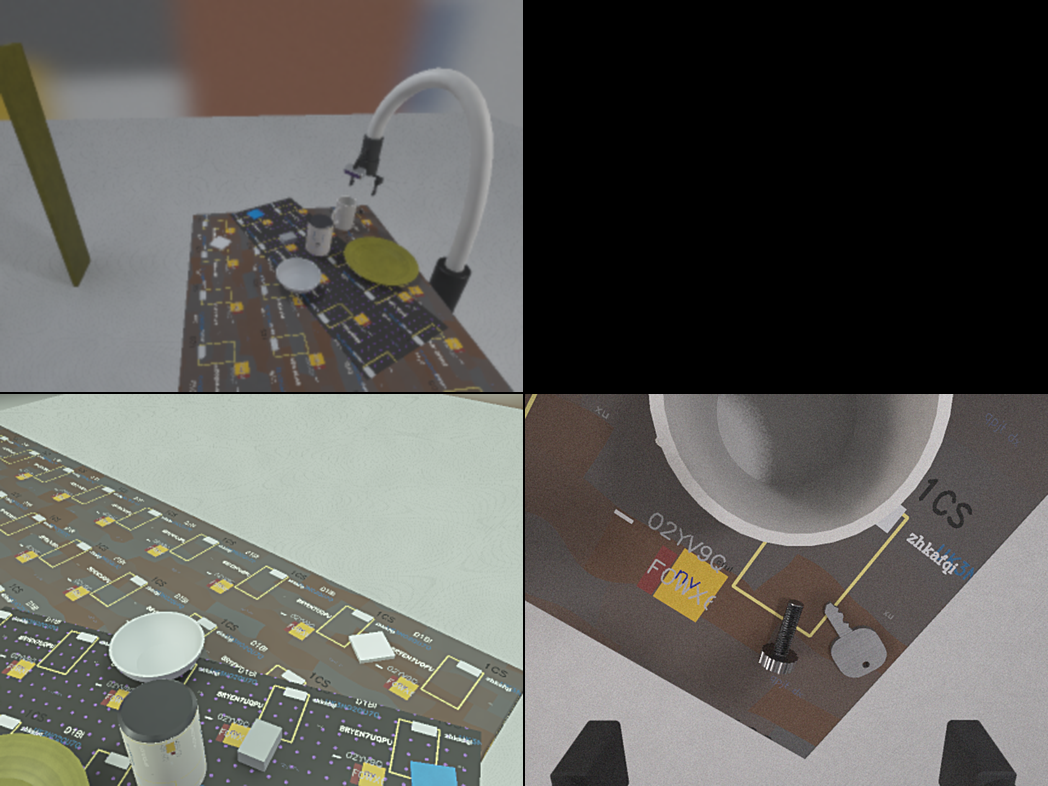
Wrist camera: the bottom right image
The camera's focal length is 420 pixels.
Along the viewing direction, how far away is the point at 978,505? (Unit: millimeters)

198

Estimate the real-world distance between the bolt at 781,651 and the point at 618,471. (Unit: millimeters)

111

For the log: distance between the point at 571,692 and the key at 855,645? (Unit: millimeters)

1287

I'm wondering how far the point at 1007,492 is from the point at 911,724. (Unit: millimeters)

1292

